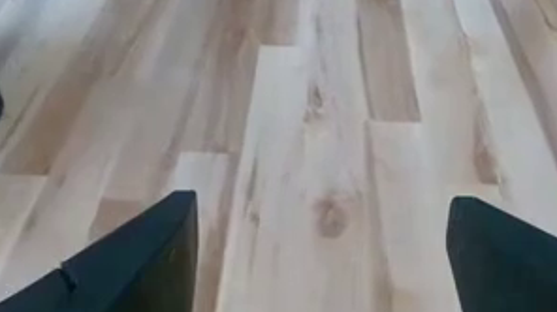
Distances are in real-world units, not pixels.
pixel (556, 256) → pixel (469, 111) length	41.4 cm
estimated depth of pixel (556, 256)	8.1 cm
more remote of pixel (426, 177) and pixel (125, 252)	pixel (426, 177)
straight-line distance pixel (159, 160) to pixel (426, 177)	18.9 cm
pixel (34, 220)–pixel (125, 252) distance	34.4 cm
